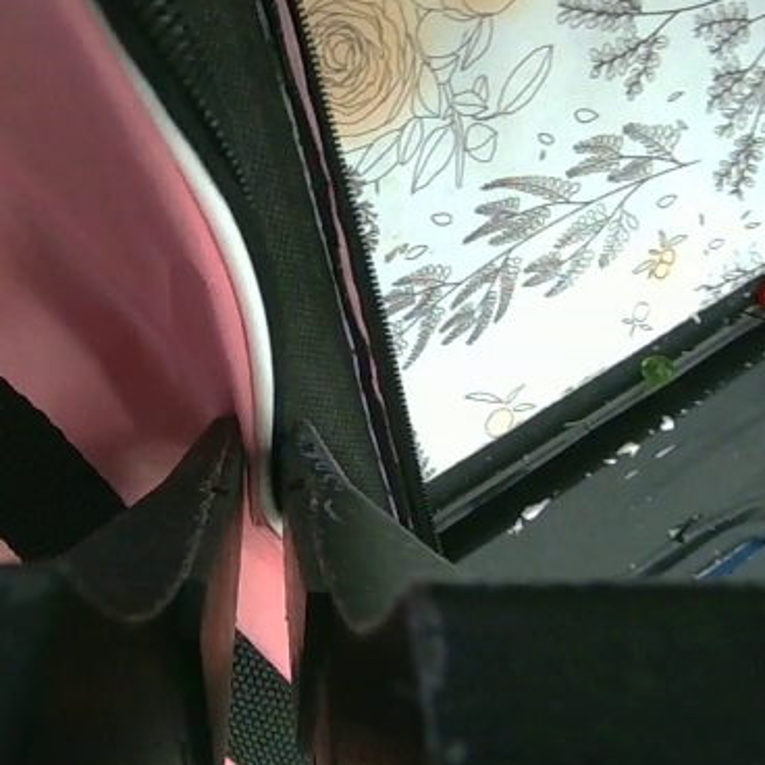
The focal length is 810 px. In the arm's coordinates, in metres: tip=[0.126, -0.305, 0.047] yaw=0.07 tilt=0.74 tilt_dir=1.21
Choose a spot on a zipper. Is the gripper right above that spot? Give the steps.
Zipper: at (352, 408)
Going straight down, the gripper lands at: (258, 439)
Offset right in the picture ≈ 0.028 m
Offset up in the picture ≈ -0.002 m
Picture right, in the arm's axes = (cos(yaw), sin(yaw)) = (cos(0.07), sin(0.07)) = (0.998, 0.070)
Picture up, in the arm's axes = (-sin(yaw), cos(yaw)) = (-0.070, 0.998)
Move = offset right * picture right + offset up * picture up = 0.028 * (0.998, 0.070) + (-0.002) * (-0.070, 0.998) = (0.028, 0.000) m
New position = tip + move = (0.126, -0.305) + (0.028, 0.000) = (0.154, -0.305) m
Length of the move = sqrt(0.028^2 + 0.000^2) = 0.028 m
Lined up (within 0.02 m)? 0.028 >= 0.02, so no
